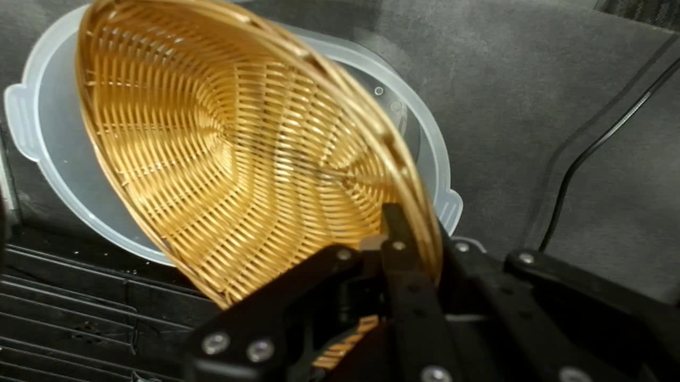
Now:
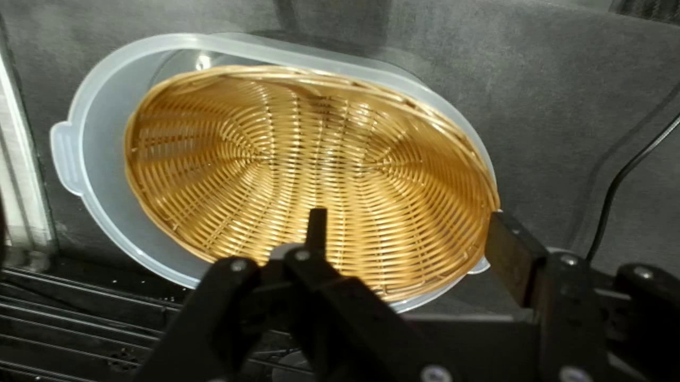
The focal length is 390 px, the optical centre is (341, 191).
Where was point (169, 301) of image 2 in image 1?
[131, 273]
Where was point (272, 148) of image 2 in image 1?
[238, 123]
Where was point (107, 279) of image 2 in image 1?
[69, 250]
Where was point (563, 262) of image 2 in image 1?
on the gripper
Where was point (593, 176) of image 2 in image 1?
[550, 166]
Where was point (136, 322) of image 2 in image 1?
[99, 294]
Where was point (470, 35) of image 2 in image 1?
[435, 19]
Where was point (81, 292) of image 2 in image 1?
[42, 262]
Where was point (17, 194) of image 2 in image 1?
out of view
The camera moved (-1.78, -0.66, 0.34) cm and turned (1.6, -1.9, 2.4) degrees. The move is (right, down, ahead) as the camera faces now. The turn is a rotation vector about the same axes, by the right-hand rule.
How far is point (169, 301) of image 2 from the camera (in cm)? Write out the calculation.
Match in image 1: (131, 273)
Lens distortion: small
With the camera's turn undone = (131, 273) rotated by (-1.6, 1.9, -2.4) degrees = (150, 291)
Shift in x = 150 − 169 = -19 px
Pixels from centre = 150 − 341 = -191 px
Depth = (focal length × move right − pixels from centre × move ahead) / shift = (390 × (-1.78) − (-191) × 0.34) / (-19) = (-694.2 − (-64.94)) / (-19) = -629.26 / (-19) = 33.1 cm
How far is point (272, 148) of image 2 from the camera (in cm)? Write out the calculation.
Match in image 1: (238, 123)
Lens distortion: small
With the camera's turn undone = (238, 123) rotated by (-1.6, 1.9, -2.4) degrees = (250, 139)
Shift in x = 250 − 272 = -22 px
Pixels from centre = 250 − 341 = -91 px
Depth = (focal length × move right − pixels from centre × move ahead) / shift = (390 × (-1.78) − (-91) × 0.34) / (-22) = (-694.2 − (-30.94)) / (-22) = -663.26 / (-22) = 30.1 cm
